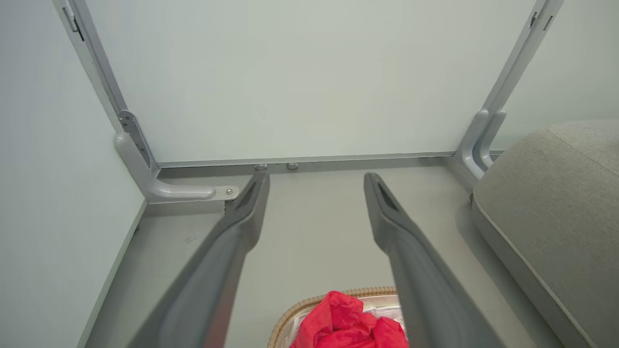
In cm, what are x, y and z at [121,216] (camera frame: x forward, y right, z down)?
(45.0, -37.3, 10.1)

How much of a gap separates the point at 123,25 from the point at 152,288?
0.53 m

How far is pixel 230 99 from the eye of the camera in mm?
561

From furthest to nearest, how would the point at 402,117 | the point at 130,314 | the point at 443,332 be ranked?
1. the point at 402,117
2. the point at 130,314
3. the point at 443,332

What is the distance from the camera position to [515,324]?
46.7 cm

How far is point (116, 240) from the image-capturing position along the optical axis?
43.2 cm

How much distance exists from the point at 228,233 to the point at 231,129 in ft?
1.89

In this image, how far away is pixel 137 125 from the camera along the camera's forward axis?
0.56 metres

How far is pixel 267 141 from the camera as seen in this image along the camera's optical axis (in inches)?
25.78

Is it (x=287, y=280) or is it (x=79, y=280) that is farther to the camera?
(x=287, y=280)

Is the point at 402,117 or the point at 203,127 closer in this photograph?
the point at 203,127

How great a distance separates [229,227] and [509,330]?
2.162 feet

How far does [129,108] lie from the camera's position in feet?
1.75

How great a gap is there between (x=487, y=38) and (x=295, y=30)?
0.47m

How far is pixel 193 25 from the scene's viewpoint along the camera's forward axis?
17.82 inches

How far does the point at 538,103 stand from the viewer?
0.72 m

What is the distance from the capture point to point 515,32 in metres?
0.56

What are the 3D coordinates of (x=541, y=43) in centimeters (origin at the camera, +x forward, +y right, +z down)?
(59.5, 61.2, -32.2)

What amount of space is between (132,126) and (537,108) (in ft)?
3.85

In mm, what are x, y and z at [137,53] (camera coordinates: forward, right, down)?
(466, -353, -226)

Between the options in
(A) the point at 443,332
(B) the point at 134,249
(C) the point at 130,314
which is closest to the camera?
(A) the point at 443,332

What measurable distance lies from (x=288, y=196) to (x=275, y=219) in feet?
0.28
